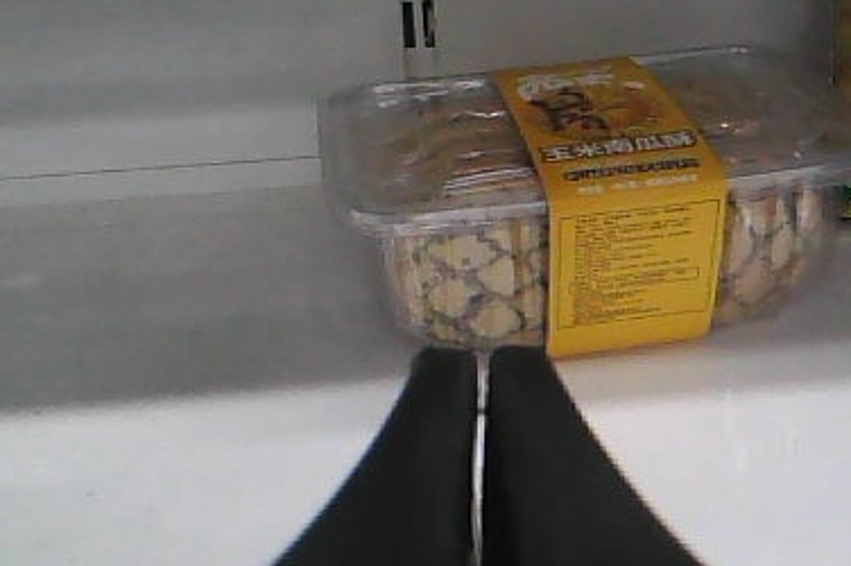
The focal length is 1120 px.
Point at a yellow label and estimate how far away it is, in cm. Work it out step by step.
Position in the image: (632, 175)
Edge pixels: (550, 213), (725, 179)
Span in the image = √((725 − 550)² + (213 − 179)²) = 178 px
Actual span ≈ 7.2 cm
Depth = focal length × actual span ÷ span in the image = 1120 × 7.2 ÷ 178 = 45.3 cm
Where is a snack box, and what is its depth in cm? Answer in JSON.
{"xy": [426, 161], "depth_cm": 48.9}
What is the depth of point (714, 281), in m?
0.478
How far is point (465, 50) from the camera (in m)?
0.646
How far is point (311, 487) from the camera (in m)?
0.436
